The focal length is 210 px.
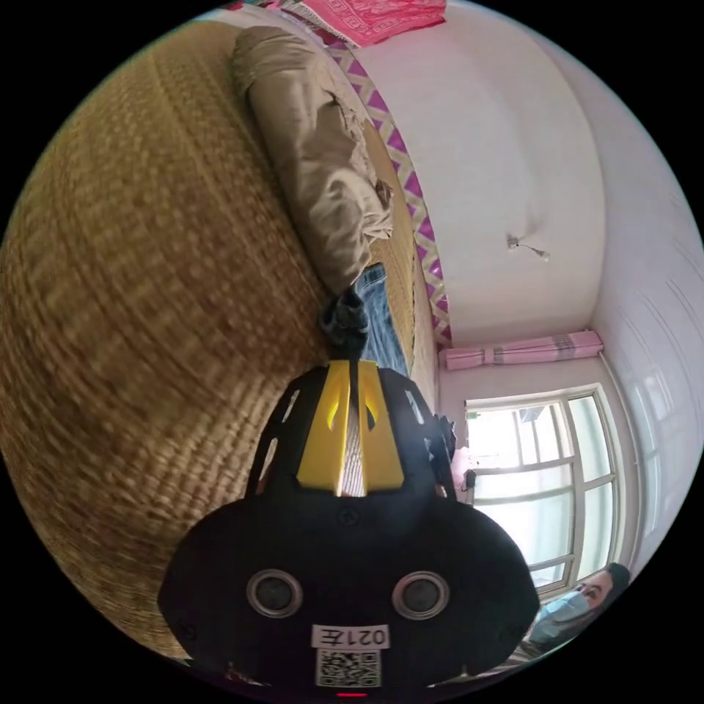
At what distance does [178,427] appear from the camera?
0.10 meters

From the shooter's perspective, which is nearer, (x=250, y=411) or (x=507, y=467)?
(x=250, y=411)

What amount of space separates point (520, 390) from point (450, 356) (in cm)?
135.2

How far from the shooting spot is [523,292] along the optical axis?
99.93 inches

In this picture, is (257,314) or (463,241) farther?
(463,241)

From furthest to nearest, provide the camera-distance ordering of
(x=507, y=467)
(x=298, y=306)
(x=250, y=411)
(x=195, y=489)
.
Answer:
(x=507, y=467)
(x=298, y=306)
(x=250, y=411)
(x=195, y=489)

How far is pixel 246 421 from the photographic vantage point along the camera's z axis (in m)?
0.14

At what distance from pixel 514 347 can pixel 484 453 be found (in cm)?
185.4

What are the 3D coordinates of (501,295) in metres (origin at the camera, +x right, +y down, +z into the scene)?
(2.290, -0.973, 2.713)

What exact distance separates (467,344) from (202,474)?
4119 mm

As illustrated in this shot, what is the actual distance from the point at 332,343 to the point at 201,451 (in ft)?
0.62

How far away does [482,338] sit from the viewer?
11.113 feet

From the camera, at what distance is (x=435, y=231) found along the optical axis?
7.617 feet

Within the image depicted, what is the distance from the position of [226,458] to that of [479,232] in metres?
3.18

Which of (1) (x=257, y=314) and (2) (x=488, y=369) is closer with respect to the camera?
(1) (x=257, y=314)

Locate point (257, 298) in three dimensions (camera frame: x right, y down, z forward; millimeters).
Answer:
(-85, -51, 163)

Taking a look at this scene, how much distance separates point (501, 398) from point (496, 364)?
64.3cm

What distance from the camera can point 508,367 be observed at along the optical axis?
3027 mm

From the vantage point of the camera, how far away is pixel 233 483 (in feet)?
0.40

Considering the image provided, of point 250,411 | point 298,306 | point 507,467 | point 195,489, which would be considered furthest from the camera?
point 507,467

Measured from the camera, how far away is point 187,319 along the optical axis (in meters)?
0.11

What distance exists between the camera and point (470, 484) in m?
2.33

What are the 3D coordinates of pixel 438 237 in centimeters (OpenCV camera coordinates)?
(109.9, -160.0, 237.8)
